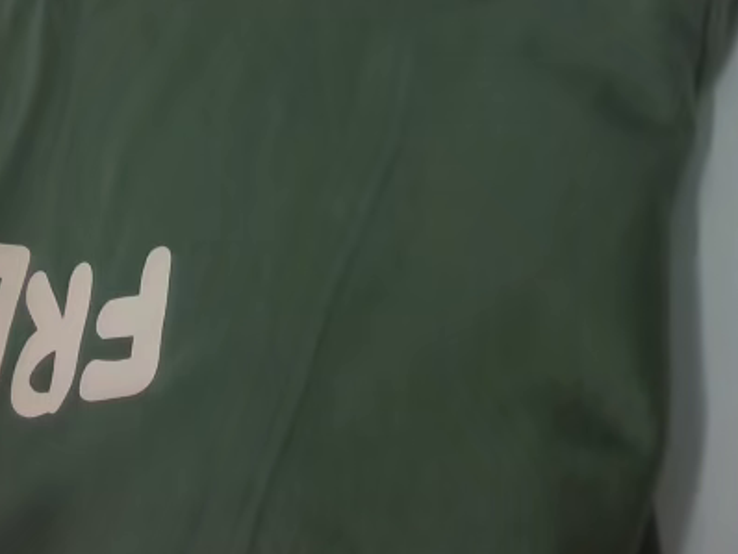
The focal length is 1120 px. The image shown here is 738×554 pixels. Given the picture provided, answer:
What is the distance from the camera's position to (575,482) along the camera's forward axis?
0.236m

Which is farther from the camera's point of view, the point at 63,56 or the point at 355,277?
the point at 63,56

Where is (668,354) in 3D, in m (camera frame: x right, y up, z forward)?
(0.062, -0.016, 0.238)

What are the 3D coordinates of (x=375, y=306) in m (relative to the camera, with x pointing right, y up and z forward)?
(0.002, -0.007, 0.279)

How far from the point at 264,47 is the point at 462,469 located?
15.0 centimetres

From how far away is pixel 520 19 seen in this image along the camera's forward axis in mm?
275

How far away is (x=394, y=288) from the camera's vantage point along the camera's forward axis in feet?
0.908

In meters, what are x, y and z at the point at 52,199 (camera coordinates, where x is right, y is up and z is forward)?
(-0.109, 0.027, 0.383)

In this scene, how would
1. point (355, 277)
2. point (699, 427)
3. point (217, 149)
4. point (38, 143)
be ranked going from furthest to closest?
point (38, 143) → point (217, 149) → point (355, 277) → point (699, 427)

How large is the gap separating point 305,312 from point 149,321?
6.2 centimetres

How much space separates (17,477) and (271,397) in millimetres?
106

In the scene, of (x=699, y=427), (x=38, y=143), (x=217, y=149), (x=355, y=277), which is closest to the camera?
(x=699, y=427)

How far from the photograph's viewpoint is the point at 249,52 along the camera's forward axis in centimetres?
33.8

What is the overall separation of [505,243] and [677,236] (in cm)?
3.7

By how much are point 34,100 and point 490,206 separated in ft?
0.695

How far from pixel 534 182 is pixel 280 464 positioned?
0.312ft

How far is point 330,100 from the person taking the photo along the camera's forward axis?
0.310 m

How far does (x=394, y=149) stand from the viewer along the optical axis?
290 millimetres

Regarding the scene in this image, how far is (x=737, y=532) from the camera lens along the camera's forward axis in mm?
228

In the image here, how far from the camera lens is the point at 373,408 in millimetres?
270

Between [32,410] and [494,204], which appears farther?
[32,410]

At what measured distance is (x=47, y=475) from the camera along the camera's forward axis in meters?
0.342

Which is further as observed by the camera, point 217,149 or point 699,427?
point 217,149
